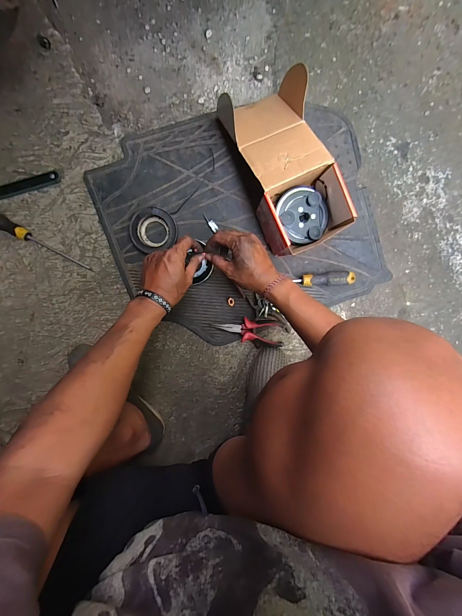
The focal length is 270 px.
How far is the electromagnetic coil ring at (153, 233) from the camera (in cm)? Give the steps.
Edge pixels: (129, 230), (177, 230)
True span: about 10.2 cm
Apparent span = 177 - 129 = 48 px
Distance from the camera = focal length * true span / apparent span = 270 * 10.2 / 48 = 57.4 cm
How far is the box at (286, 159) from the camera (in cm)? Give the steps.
Edge pixels: (224, 93), (287, 255)
True span: about 33.3 cm
Apparent span = sqrt((287 - 224)^2 + (255 - 93)^2) = 174 px
Distance from the camera = focal length * true span / apparent span = 270 * 33.3 / 174 = 51.7 cm
